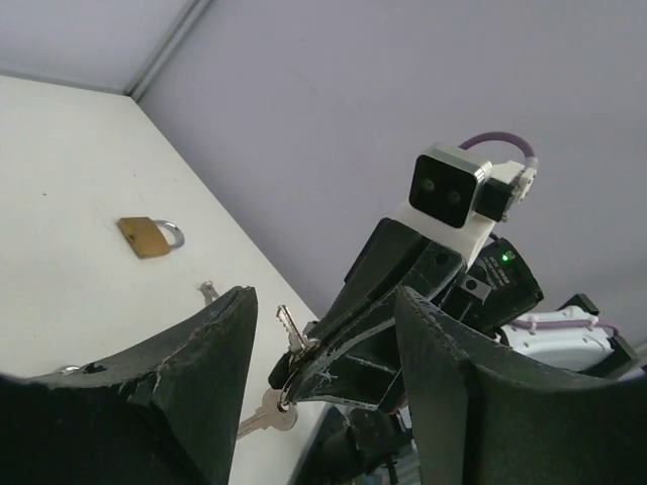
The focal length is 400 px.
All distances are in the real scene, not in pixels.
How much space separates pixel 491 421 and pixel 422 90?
2.372 feet

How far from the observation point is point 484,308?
0.949 ft

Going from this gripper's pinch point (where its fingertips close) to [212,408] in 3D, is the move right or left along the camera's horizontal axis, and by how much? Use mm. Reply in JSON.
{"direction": "left", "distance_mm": 27}

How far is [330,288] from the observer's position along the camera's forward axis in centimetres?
83.7

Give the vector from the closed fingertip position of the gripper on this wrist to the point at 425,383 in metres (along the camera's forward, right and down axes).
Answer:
(-0.048, 0.026, 0.017)

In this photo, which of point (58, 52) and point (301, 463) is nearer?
point (301, 463)

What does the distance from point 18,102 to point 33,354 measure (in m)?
0.405

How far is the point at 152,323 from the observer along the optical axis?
1.641 feet

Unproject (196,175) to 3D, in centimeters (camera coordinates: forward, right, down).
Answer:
(82.9, -26.7, -14.9)

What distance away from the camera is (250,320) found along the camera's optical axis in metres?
0.139

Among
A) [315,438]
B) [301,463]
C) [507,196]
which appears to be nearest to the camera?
[507,196]

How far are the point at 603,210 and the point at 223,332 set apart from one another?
748 millimetres

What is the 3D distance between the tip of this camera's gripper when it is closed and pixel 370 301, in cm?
6.9

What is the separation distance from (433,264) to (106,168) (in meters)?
0.584

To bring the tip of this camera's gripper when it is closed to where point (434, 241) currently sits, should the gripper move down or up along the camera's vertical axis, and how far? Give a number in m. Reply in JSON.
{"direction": "up", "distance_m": 0.021}

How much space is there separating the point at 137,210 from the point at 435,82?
54.2 centimetres

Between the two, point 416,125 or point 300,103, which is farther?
point 300,103

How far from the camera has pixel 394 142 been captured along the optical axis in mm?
735

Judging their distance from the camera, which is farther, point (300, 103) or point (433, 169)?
point (300, 103)

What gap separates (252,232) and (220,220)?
94mm

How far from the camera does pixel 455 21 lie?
66.0 cm

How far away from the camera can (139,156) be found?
70.6 cm

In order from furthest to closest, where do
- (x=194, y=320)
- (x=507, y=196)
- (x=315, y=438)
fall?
1. (x=315, y=438)
2. (x=507, y=196)
3. (x=194, y=320)

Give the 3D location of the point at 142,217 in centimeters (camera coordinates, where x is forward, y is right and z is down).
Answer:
(58.8, -27.1, -4.3)

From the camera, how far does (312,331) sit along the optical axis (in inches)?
7.61

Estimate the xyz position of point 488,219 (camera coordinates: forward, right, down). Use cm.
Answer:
(24.7, 10.3, -1.7)

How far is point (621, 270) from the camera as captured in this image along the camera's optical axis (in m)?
0.673
